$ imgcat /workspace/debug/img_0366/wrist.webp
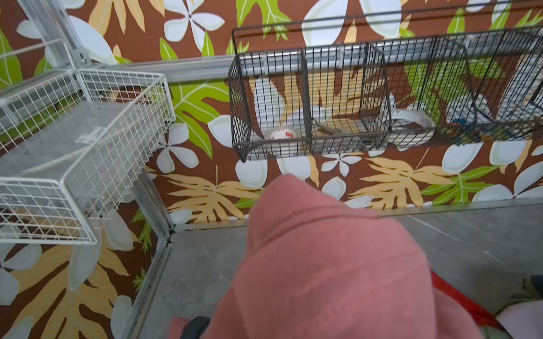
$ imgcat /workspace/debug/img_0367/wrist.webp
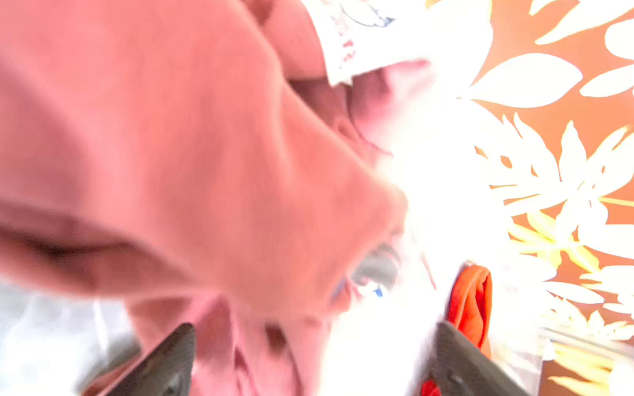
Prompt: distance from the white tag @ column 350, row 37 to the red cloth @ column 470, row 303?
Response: 32.4 cm

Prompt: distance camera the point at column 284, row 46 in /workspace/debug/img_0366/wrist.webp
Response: 40.6 cm

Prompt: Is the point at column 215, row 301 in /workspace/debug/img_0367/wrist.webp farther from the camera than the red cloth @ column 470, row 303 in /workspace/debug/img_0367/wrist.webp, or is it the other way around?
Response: the red cloth @ column 470, row 303 in /workspace/debug/img_0367/wrist.webp

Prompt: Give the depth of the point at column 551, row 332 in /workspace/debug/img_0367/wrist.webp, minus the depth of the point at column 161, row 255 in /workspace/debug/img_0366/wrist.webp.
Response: 9.7 cm

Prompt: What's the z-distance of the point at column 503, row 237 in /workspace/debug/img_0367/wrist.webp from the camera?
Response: 45.0 cm

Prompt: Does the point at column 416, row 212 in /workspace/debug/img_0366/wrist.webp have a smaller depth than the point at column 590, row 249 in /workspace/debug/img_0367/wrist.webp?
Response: no

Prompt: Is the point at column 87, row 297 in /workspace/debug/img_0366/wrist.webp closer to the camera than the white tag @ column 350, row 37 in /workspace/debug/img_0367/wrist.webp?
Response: no

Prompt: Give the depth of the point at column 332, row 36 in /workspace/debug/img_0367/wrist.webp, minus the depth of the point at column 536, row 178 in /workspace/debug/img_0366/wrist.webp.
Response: -50.2 cm

